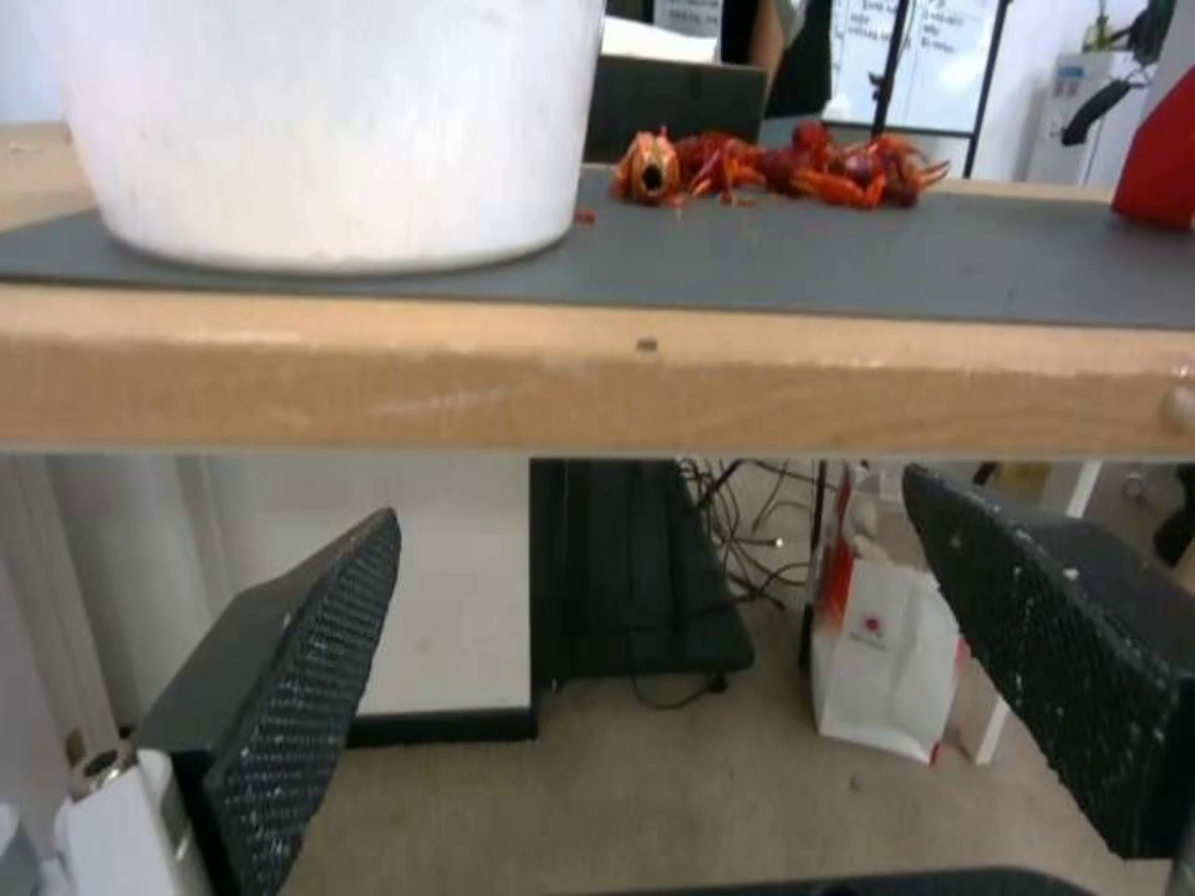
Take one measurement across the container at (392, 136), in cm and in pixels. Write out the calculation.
Physical size ≈ 17.2 cm
Edges: (74, 136), (583, 136)
Size in pixels = 583 - 74 = 509 px
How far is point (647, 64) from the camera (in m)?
0.595
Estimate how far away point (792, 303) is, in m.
0.214
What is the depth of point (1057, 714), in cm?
8.2
